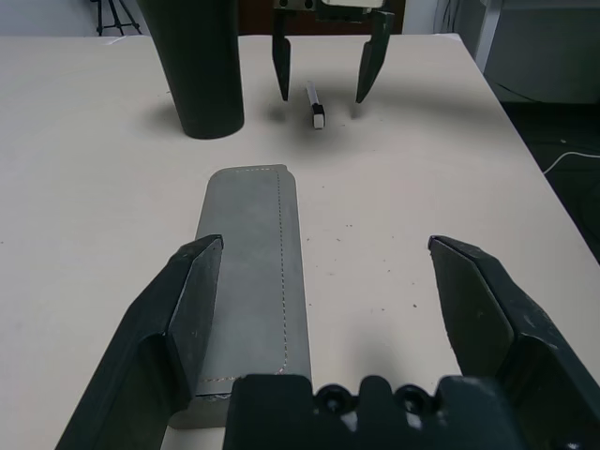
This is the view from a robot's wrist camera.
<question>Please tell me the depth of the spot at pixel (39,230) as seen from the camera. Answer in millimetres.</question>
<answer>243</answer>
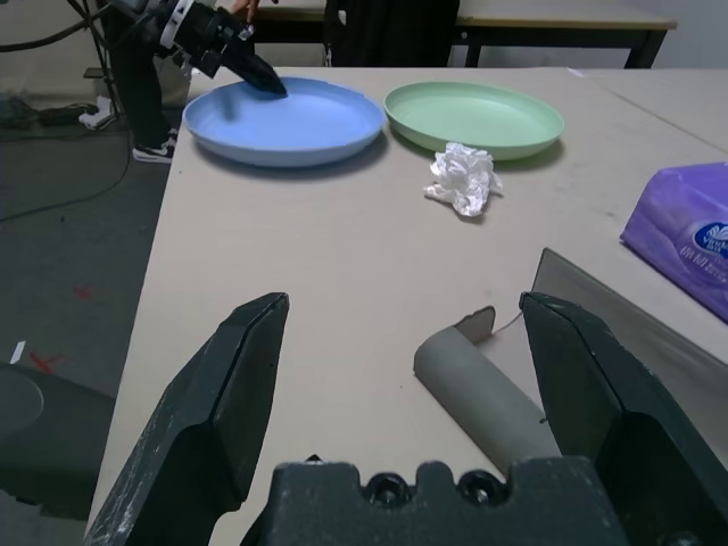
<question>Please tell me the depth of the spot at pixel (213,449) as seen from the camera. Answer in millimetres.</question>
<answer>78</answer>
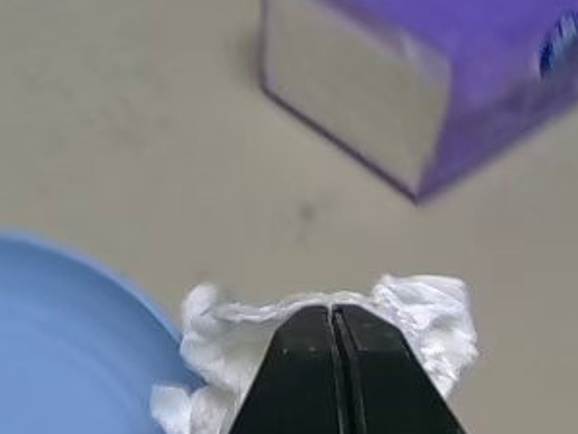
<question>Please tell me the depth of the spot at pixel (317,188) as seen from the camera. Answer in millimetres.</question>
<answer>290</answer>
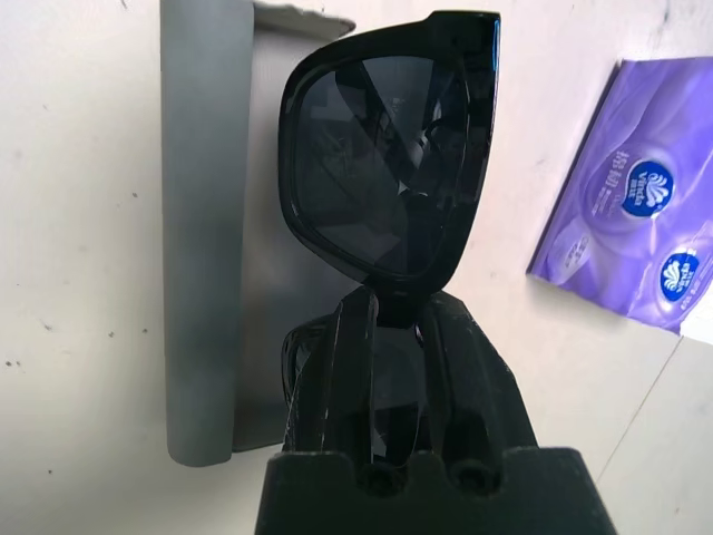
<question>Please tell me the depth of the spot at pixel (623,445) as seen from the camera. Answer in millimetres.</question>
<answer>390</answer>
